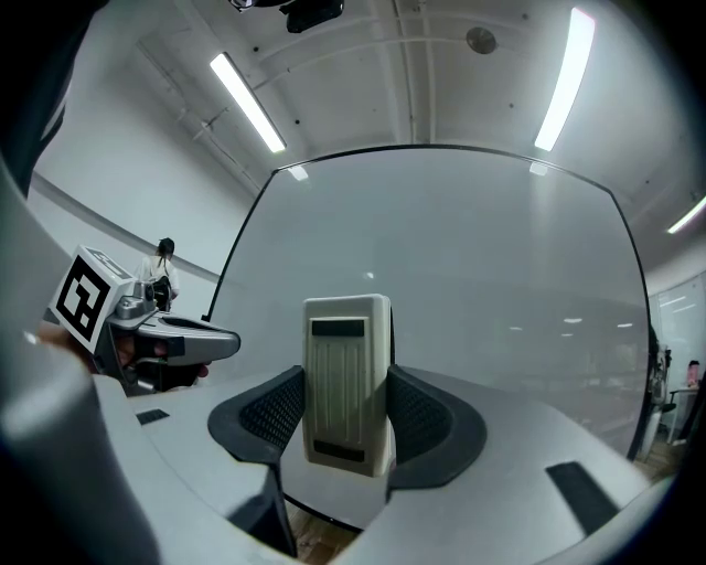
Operator: At what distance from the camera does the board located at column 463, row 298 appear in millimeters? Use a full sentence.
Robot: From the lens, the board located at column 463, row 298 is about 236mm away.
Operator: At what distance from the camera does the point at column 470, row 194 appear in millimeters? Use a full sentence.
Robot: From the lens, the point at column 470, row 194 is about 281mm away.
Operator: At what distance from the camera does the cream ribbed eraser located at column 348, row 381 appear in millimeters? Use a full sentence.
Robot: From the lens, the cream ribbed eraser located at column 348, row 381 is about 88mm away.
Operator: At what distance from the camera does the point at column 477, row 230 appear in millimeters? Use a full sentence.
Robot: From the lens, the point at column 477, row 230 is about 258mm away.
Operator: At what distance from the camera does the point at column 265, row 326 appear in millimeters? Use a full sentence.
Robot: From the lens, the point at column 265, row 326 is about 331mm away.
Operator: At what distance from the camera does the point at column 243, row 189 appear in millimeters? Use a full sentence.
Robot: From the lens, the point at column 243, row 189 is about 2358mm away.
